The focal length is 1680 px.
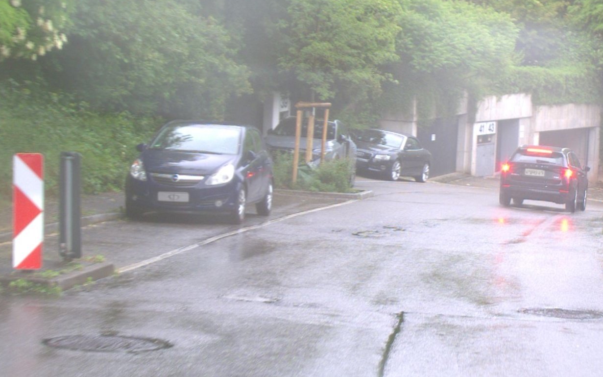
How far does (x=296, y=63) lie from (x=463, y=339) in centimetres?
2643

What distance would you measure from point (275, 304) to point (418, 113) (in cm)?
4183

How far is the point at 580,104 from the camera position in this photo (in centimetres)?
6707

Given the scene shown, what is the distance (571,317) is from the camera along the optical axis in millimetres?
14296

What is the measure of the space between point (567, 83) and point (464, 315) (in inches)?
2069

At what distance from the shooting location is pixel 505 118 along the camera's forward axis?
205 ft

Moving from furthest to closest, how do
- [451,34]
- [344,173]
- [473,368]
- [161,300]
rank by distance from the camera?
[451,34] → [344,173] → [161,300] → [473,368]

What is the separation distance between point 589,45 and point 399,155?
76.7 feet

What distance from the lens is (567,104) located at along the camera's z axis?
6604 cm

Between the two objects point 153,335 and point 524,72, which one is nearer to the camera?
point 153,335

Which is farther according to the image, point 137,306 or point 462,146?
point 462,146

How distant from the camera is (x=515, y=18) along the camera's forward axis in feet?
195

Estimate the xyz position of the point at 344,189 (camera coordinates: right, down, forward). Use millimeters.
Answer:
(868, 18, 34285)

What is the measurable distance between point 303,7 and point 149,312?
20.3 metres

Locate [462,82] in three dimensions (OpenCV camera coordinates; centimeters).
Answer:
(557, -364, 5797)

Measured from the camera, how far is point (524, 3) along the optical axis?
6852cm

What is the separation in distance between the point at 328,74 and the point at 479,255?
14.2m

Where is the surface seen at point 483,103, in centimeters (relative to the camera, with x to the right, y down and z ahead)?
(660, -305, 6086)

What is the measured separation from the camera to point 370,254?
65.1 feet

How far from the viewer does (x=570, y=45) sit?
69062 mm

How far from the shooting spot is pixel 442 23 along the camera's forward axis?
5501 cm

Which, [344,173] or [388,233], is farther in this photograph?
[344,173]

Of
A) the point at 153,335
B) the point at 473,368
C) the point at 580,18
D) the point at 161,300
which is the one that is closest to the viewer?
the point at 473,368
